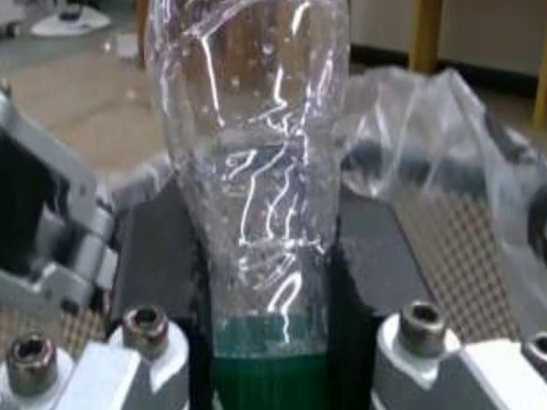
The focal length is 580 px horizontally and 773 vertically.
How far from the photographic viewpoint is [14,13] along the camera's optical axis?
2652 mm

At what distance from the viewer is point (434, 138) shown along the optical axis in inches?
8.06

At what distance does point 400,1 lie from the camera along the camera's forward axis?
1.899 metres

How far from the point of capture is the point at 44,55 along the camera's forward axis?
221.7 cm

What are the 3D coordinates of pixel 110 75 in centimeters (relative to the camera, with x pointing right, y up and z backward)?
(-57.8, 34.2, -196.4)

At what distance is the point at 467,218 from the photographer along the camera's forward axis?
0.200m

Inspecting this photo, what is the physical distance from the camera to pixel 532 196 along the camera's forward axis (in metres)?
0.188

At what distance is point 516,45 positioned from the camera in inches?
69.37

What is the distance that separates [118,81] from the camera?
1883mm

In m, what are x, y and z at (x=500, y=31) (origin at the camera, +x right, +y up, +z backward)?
(0.655, 0.383, -1.774)

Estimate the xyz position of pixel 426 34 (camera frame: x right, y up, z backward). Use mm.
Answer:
(428, 367, -1709)

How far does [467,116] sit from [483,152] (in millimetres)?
12

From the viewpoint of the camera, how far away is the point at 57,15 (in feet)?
9.106
